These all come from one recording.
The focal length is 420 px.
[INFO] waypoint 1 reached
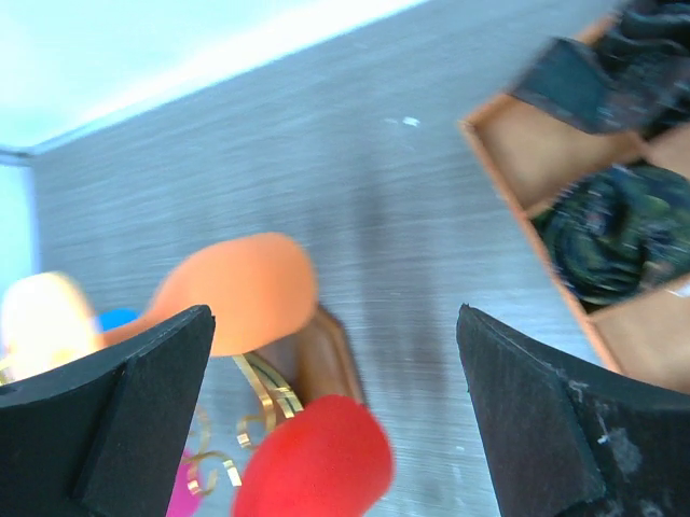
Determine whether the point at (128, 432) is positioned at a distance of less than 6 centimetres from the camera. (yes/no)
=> No.
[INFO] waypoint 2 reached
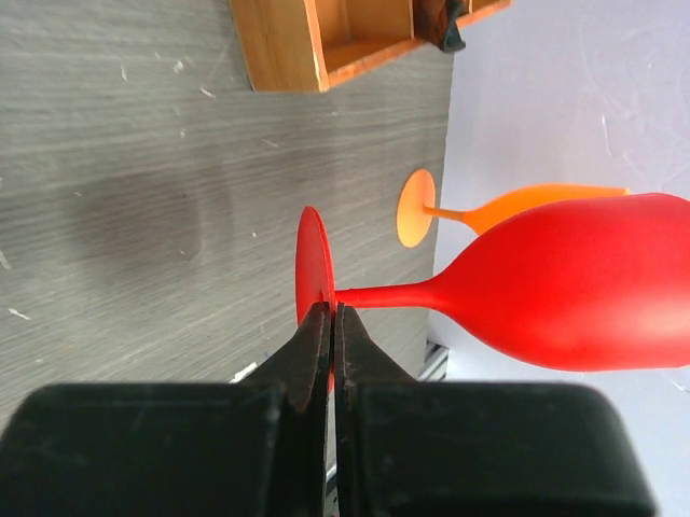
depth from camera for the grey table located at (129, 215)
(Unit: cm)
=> About 18.7 centimetres.
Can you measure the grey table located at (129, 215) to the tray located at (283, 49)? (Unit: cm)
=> About 10.4 centimetres.
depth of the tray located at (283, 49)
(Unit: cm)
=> About 19.7 centimetres.
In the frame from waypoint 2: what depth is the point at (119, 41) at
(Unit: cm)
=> About 16.7 centimetres.
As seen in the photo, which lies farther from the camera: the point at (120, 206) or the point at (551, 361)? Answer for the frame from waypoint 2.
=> The point at (120, 206).
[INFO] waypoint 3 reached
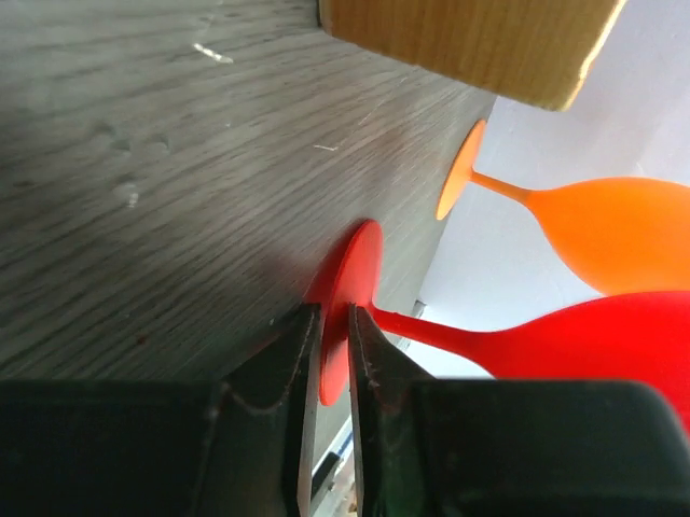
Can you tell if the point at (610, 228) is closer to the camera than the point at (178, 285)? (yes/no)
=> No.
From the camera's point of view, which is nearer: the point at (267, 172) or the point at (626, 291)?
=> The point at (267, 172).
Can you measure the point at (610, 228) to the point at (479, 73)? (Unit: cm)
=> About 22.6 centimetres.
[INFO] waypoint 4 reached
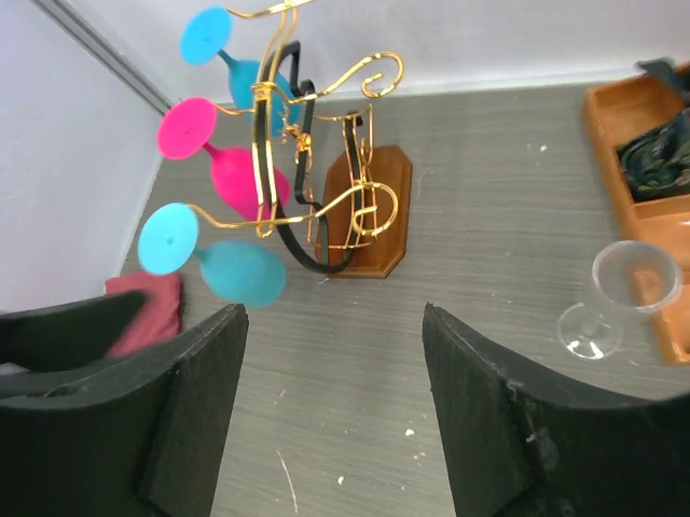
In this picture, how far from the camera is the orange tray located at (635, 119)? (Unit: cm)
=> About 54.5 centimetres.
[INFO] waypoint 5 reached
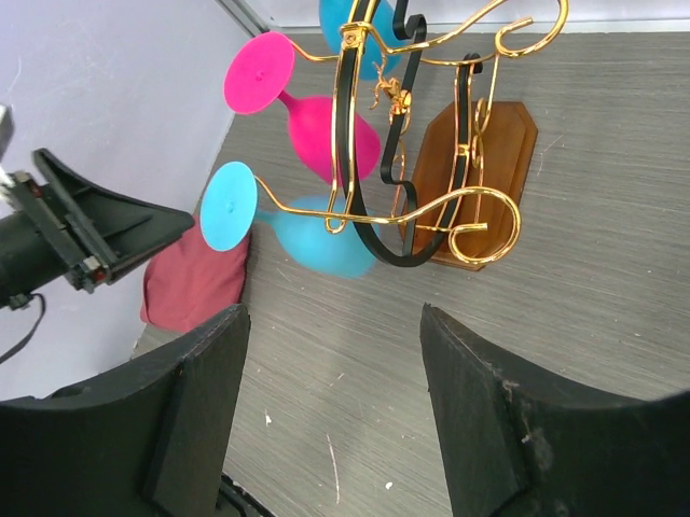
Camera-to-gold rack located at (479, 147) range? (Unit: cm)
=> About 50.3 centimetres.
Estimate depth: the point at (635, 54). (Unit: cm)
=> About 47.1 centimetres.
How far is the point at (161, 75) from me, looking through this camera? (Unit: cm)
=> About 71.2 centimetres.
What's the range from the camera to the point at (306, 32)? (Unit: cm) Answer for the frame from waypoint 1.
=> About 44.3 centimetres.
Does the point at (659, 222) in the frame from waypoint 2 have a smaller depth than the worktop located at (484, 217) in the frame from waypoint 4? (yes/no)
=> Yes.
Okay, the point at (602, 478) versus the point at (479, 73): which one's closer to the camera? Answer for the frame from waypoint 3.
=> The point at (602, 478).
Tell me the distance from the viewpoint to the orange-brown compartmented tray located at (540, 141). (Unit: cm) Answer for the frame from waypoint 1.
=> About 33.7 centimetres.
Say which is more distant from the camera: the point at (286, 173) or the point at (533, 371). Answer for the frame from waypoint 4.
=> The point at (286, 173).
